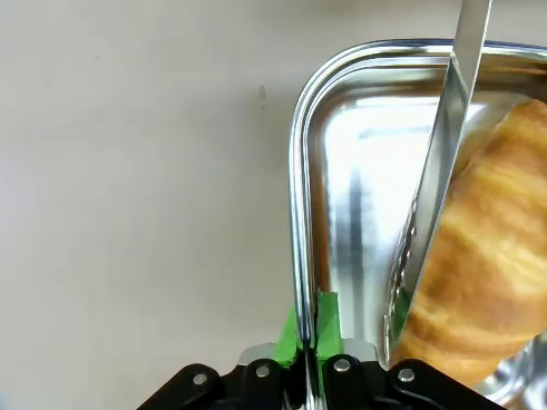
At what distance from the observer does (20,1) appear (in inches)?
11.54

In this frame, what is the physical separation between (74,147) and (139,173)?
0.065 meters

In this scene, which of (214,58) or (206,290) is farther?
(206,290)

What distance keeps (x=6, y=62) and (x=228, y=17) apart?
213 mm

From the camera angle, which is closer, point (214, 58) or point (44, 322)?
point (214, 58)

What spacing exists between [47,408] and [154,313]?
0.605 ft

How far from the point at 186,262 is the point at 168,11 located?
0.209m

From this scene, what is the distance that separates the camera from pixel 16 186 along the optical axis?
1.038ft

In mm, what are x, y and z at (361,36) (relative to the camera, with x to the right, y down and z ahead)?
(72, -140, 310)

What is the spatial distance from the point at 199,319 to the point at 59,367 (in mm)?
161

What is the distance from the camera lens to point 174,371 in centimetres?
34.3

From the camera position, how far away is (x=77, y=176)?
31.7 centimetres

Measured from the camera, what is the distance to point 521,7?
30.9 cm

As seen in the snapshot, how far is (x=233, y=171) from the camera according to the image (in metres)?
0.322

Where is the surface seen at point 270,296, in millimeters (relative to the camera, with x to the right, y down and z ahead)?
(-3, 78, 336)

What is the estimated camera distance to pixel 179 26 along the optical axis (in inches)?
11.98

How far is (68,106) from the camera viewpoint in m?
0.309

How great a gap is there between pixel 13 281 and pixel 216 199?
21.7 centimetres

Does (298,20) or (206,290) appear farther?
(206,290)

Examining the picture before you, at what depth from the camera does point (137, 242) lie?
1.070 ft

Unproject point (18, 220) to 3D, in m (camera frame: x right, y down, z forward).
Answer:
(-0.234, 0.014, 0.320)
